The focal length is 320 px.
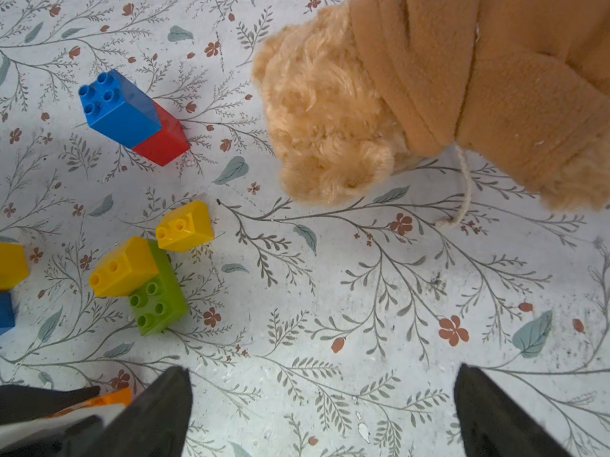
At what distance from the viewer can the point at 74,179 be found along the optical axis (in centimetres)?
32.8

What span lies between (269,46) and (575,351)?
279 mm

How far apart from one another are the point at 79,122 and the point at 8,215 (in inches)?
4.37

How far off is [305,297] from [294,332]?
0.03 meters

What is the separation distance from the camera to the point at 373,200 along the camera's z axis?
24.6 cm

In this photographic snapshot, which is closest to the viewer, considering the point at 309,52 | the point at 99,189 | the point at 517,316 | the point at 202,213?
the point at 309,52

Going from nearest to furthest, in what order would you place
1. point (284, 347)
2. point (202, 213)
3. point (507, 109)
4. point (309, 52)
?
point (507, 109)
point (309, 52)
point (284, 347)
point (202, 213)

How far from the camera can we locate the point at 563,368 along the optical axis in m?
0.20

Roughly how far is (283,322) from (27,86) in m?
0.39

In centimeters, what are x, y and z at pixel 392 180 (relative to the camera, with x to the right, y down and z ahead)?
(6.9, -3.6, 24.5)

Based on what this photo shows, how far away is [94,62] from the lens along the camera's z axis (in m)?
0.35

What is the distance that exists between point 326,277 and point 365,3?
17.0 cm

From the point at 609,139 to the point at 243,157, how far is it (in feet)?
0.80

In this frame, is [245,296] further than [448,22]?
Yes

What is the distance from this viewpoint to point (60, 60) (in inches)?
14.39

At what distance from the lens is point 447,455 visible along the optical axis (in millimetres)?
207

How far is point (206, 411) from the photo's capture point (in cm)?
25.3

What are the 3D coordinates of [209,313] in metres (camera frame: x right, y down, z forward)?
(-0.075, 0.063, 0.266)

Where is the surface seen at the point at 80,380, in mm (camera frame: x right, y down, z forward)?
(-185, 117, 286)

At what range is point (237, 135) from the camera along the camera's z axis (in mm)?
289

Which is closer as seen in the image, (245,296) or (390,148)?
(390,148)

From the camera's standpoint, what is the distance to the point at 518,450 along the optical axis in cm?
6.9

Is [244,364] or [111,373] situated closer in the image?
[244,364]
